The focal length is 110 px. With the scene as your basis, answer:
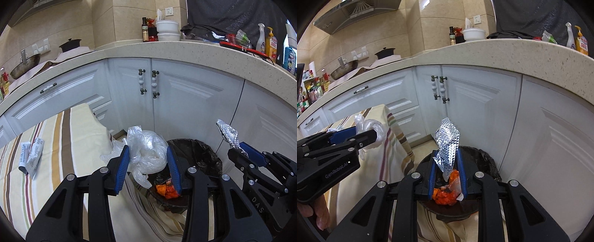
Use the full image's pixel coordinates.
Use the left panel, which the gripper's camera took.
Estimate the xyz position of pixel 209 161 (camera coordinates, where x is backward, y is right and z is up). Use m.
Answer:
(-0.366, 0.225, -0.154)

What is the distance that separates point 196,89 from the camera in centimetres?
33.1

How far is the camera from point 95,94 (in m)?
0.69

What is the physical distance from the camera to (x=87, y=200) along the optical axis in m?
0.12

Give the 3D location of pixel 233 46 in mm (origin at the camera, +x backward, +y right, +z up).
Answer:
(-329, 384, 336)

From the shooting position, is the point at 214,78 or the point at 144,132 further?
the point at 214,78

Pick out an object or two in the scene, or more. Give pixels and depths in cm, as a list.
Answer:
- striped table (78,149): 20.6 cm

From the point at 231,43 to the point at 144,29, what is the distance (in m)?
0.63

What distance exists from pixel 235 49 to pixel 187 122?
41.6cm

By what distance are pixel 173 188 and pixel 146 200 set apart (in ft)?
0.42

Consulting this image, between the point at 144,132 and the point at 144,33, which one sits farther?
the point at 144,33

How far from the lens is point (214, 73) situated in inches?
10.19

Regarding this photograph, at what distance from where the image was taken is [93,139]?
0.23 meters

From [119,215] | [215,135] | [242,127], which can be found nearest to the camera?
[119,215]

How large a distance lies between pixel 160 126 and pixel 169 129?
2.32 inches

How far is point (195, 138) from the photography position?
1.410 feet

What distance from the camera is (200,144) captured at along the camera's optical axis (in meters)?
0.40

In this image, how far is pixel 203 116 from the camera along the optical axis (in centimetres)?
35.8
